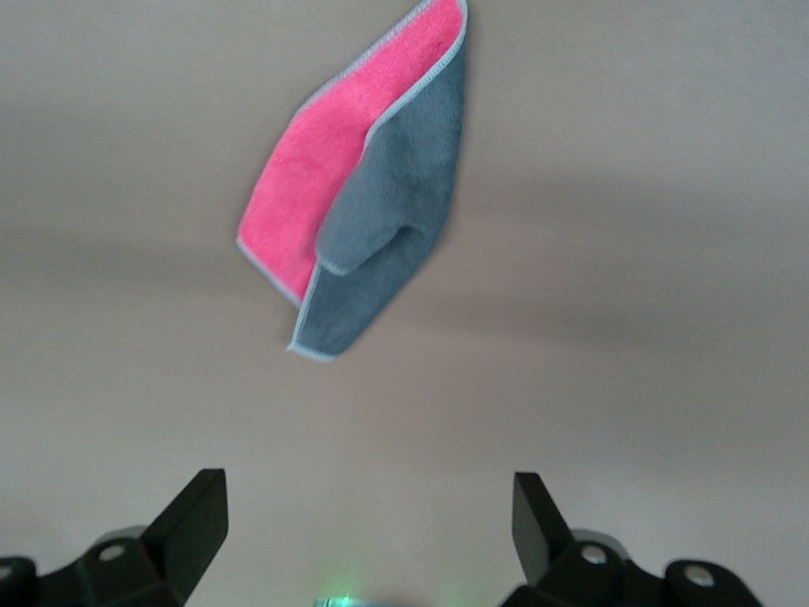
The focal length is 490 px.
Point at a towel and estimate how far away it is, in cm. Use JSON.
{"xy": [346, 214], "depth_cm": 35.9}
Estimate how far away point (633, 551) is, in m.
0.55
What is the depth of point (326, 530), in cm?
54.5
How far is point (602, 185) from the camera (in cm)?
38.1
